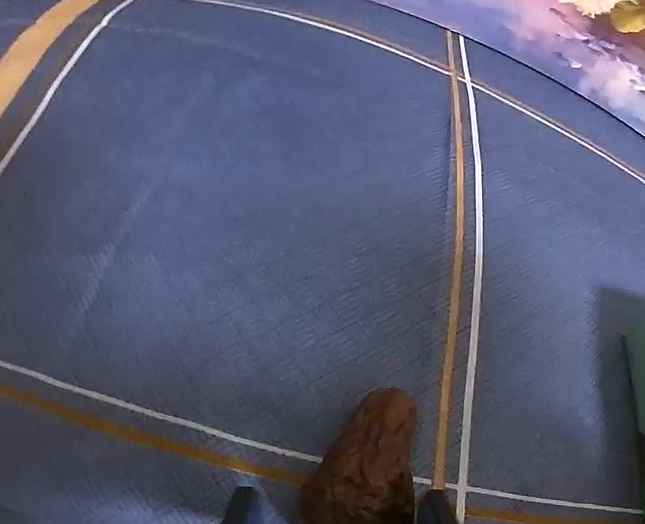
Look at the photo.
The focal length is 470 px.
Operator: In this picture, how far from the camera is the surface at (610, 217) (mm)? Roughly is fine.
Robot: 240 mm.
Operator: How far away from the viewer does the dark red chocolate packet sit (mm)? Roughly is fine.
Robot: Not in frame.
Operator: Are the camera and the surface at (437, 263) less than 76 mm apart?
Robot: No.
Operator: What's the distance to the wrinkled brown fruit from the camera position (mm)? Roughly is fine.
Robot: 111 mm.
